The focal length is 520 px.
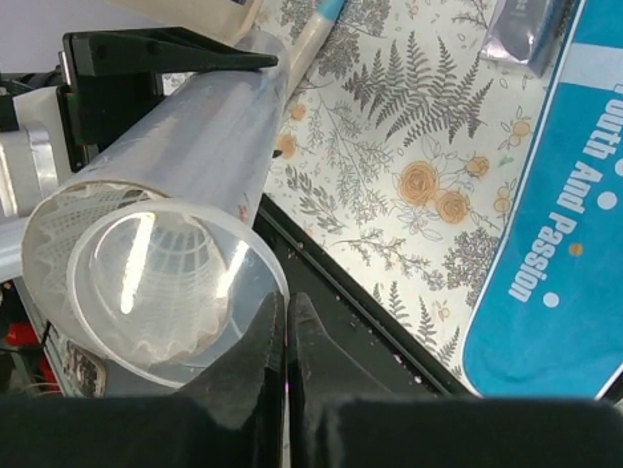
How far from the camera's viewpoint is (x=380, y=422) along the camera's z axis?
0.04 metres

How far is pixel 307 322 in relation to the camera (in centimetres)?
11.6

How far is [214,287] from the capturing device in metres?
0.16

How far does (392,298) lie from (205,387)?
418 millimetres

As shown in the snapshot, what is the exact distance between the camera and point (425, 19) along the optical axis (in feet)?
1.55

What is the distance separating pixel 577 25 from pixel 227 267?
337 mm

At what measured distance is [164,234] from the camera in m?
0.16

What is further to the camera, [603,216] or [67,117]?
[603,216]

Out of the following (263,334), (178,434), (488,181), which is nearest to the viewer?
(178,434)

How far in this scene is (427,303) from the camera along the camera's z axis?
18.23 inches

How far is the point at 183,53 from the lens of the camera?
306 mm

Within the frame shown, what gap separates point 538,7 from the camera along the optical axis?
0.36m

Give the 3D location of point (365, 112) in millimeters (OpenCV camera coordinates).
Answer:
(53, -119, 514)

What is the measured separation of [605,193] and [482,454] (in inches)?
14.90

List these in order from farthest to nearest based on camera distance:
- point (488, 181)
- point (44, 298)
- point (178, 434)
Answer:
point (488, 181) > point (44, 298) > point (178, 434)

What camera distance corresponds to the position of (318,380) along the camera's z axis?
0.08 meters

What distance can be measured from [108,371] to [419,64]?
0.69 metres

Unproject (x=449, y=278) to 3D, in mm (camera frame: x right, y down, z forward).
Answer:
(118, 38, 449)

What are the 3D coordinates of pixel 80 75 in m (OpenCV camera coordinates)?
(-0.126, -0.087, 0.279)

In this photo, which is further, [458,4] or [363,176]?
[363,176]

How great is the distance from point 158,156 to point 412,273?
0.34 metres

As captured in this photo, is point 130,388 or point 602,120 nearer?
point 602,120

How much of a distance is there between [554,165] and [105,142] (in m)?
0.31
